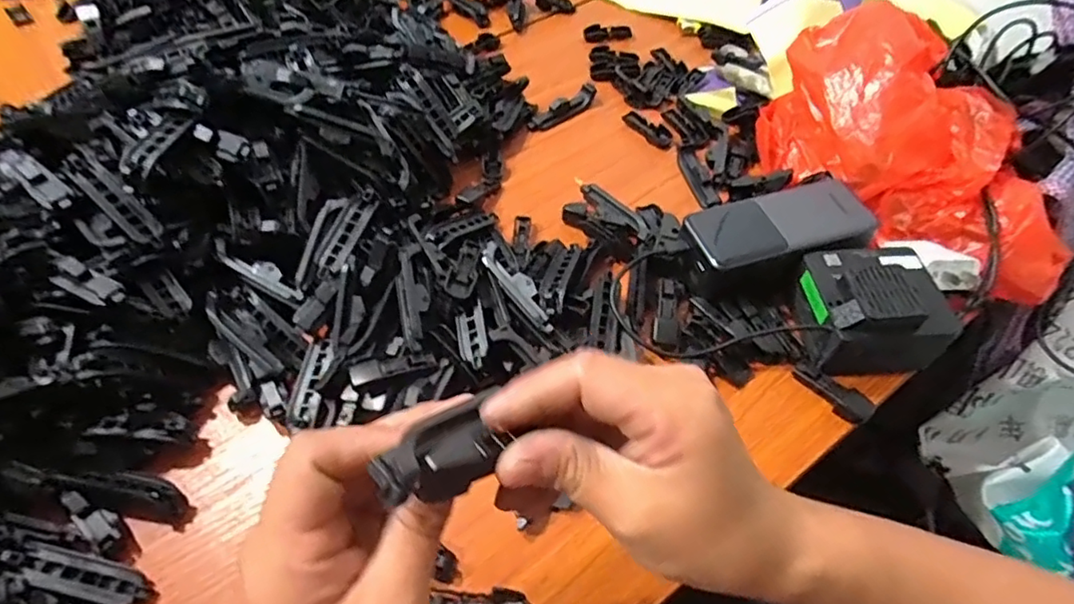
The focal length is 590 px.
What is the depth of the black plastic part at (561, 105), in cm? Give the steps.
Endpoints: (528, 129), (597, 90)
True span ≈ 7.3 cm
Apparent span = √((597 - 528)² + (129 - 90)²) = 79 px
Distance = focal length · true span / apparent span = 590 · 7.3 / 79 = 54.5 cm
